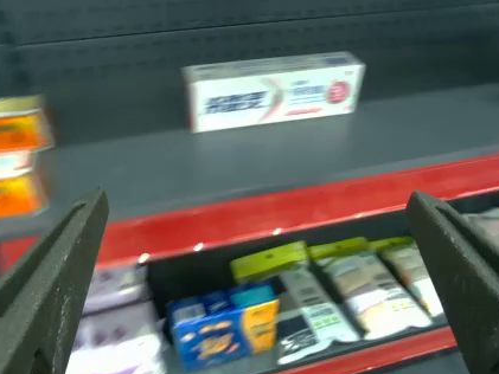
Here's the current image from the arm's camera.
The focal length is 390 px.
**Question:** Before the grasp: does the white toothpaste box near (293, 88) fit within a 200mm grip aperture? Reply YES or NO.
**Answer:** YES

**Question:** Before the grasp: does the blue box near (222, 321) fit within a 330mm grip aperture? Reply YES or NO.
**Answer:** YES

**Question:** Sanity check: how long is the white toothpaste box near (293, 88) really?
**Answer:** 199mm

**Question:** I want to know how far the blue box near (222, 321) is from the white toothpaste box near (293, 88).
**Answer:** 351mm

**Question:** What's the depth to the blue box near (222, 321)?
**Answer:** 585mm

